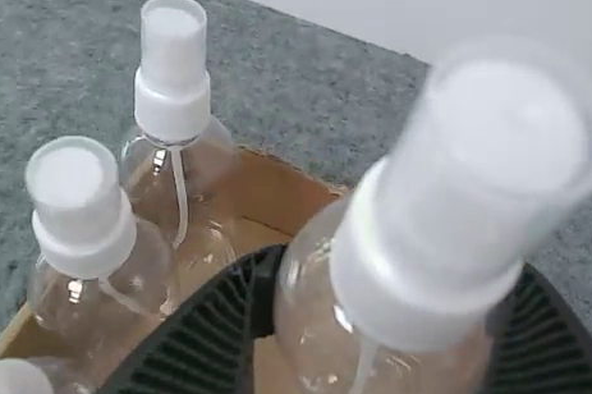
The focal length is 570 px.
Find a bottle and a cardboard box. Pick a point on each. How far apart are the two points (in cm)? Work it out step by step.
Bottle: at (178, 154), depth ≈ 23.5 cm
Cardboard box: at (280, 197), depth ≈ 31.5 cm
Difference in the image plane ≈ 3.8 cm
Depth difference = 31.5 − 23.5 = 8.0 cm
Distance = √(difference in the image plane² + depth difference²) = √(3.8² + 8.0²) = 8.9 cm
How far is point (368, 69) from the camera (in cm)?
45.2
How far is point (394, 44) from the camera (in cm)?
46.7
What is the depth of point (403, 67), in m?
0.46
